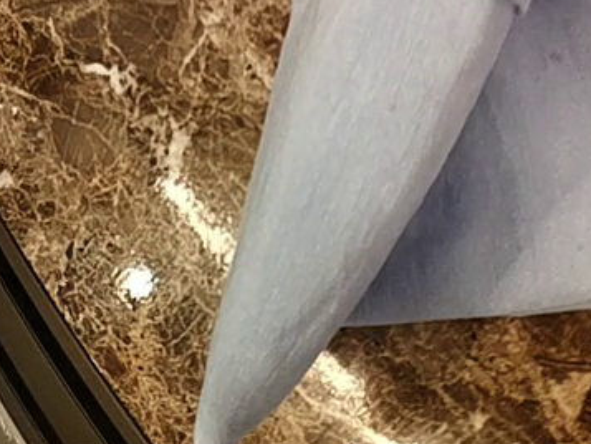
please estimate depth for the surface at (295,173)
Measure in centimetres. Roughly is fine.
11 cm
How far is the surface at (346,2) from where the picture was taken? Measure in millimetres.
98 mm
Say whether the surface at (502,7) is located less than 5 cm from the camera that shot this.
no
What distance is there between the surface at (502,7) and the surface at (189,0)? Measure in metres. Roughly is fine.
0.14 m
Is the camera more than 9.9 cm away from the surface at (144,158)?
yes
